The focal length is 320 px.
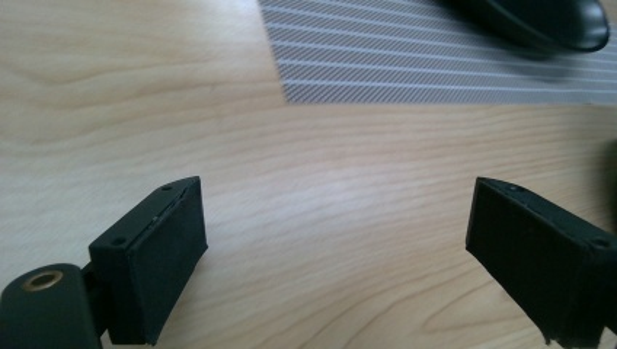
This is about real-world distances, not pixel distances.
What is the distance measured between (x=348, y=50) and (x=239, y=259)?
0.433ft

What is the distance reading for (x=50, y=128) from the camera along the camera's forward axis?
10.8 cm

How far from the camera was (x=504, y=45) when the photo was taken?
25.4 cm

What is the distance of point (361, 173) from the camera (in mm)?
147

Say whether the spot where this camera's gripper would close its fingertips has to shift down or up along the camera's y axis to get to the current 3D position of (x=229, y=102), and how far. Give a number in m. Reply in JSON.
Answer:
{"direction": "up", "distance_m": 0.039}

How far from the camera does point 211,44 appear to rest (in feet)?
0.487

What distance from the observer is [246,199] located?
0.123 metres

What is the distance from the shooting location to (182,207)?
7.9 cm

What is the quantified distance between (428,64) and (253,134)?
0.133 m

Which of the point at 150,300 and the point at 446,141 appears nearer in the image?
the point at 150,300

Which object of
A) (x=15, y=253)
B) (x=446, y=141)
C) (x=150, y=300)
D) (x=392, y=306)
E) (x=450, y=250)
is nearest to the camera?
(x=150, y=300)

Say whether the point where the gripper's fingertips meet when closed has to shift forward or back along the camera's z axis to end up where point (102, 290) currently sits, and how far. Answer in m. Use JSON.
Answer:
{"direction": "back", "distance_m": 0.054}

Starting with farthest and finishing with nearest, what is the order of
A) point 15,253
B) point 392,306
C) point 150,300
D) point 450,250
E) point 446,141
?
point 446,141 > point 450,250 > point 392,306 > point 15,253 > point 150,300

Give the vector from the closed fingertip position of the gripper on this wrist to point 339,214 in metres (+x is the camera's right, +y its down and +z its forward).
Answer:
(0.004, 0.009, 0.021)

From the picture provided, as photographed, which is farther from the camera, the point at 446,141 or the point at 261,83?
the point at 446,141

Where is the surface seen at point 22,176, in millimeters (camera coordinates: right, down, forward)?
(-91, 1, 100)

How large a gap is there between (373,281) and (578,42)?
0.949ft

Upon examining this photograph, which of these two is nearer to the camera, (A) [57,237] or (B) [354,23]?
(A) [57,237]

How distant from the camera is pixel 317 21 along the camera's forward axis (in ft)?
0.601

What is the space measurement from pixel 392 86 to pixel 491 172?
76mm

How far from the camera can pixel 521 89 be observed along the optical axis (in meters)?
0.234

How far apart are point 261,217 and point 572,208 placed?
0.197 meters

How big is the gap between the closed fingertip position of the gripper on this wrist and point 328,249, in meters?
0.025

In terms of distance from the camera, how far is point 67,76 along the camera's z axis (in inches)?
4.64

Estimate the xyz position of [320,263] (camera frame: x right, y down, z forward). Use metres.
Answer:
(0.005, 0.034, 0.122)

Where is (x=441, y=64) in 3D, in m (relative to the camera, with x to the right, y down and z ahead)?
(0.089, -0.074, 0.210)

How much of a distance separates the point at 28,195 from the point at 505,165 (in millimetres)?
226
